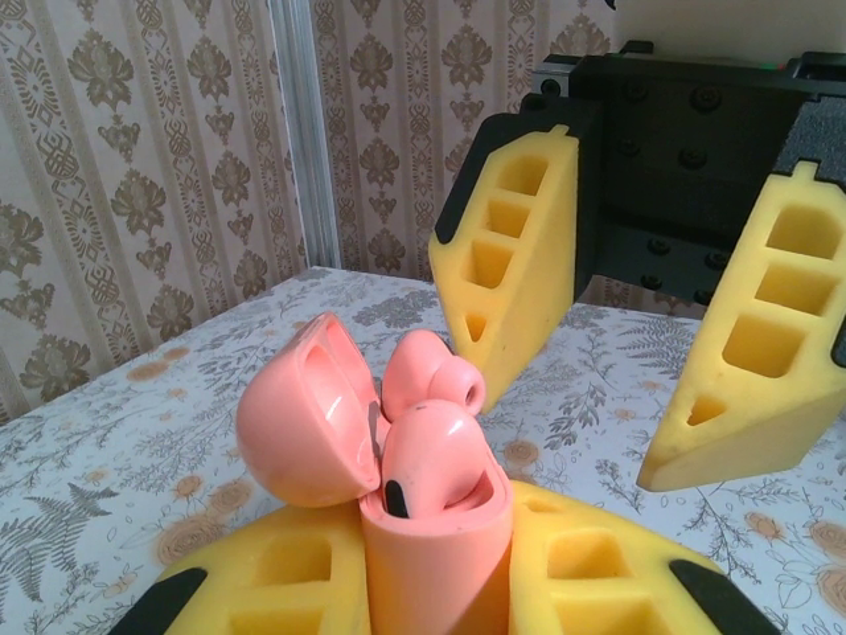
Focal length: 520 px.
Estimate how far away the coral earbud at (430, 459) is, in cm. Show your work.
Real size ≈ 1.6 cm
Edge pixels: (382, 459), (489, 459)
Apparent size = 489 - 382 = 107 px
Distance = focal length × real size / apparent size = 520 × 1.6 / 107 = 7.8 cm
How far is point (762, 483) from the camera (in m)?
0.360
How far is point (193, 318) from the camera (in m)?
0.664
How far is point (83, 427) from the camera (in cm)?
46.1
